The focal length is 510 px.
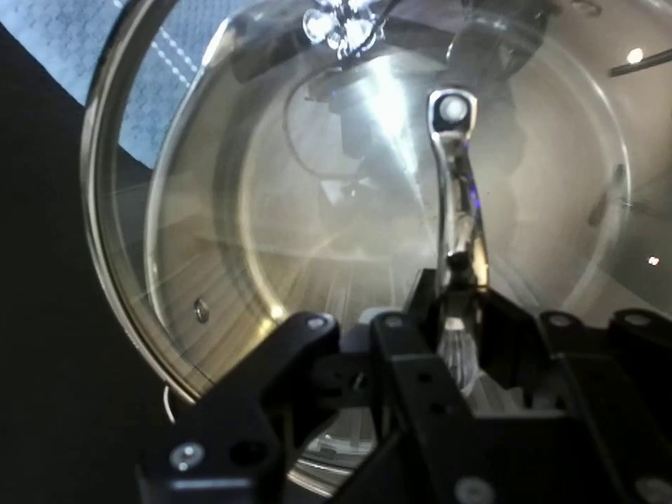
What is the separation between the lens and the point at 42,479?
0.41 meters

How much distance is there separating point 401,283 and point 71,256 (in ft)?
0.71

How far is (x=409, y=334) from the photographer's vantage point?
0.12 meters

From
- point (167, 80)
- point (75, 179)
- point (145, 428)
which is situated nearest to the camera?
point (167, 80)

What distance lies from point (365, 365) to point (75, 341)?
31.7 centimetres

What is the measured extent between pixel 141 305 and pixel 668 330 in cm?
19.2

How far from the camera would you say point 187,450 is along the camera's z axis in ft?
0.28

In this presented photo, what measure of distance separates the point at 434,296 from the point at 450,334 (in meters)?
0.02

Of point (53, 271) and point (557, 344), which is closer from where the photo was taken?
point (557, 344)

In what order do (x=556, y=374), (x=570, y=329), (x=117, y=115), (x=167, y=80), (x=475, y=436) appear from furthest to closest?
(x=167, y=80) → (x=117, y=115) → (x=570, y=329) → (x=556, y=374) → (x=475, y=436)

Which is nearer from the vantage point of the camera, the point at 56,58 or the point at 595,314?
the point at 595,314

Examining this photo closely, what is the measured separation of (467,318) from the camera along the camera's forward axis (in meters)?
0.14

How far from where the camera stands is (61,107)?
31.5 cm

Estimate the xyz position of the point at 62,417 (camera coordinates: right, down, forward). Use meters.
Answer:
(-0.204, 0.124, 0.389)

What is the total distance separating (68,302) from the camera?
356mm

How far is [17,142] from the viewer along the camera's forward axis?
323 millimetres

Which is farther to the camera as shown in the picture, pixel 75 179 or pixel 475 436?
pixel 75 179

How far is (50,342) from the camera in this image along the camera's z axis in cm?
36.8

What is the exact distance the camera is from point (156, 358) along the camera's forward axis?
0.22 metres

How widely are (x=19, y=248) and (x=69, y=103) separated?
0.344 feet

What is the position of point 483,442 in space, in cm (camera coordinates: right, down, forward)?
(2.3, 3.0, 8.0)

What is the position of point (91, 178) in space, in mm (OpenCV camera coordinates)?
(-94, -28, 200)

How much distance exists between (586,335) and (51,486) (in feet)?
1.44
